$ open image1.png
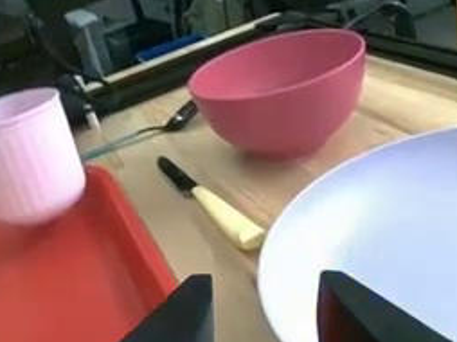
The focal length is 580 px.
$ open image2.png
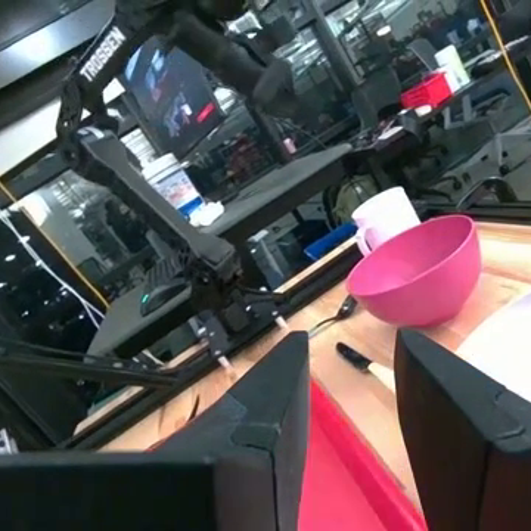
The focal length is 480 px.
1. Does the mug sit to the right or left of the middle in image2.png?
Right.
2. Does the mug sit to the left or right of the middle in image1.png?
Left.
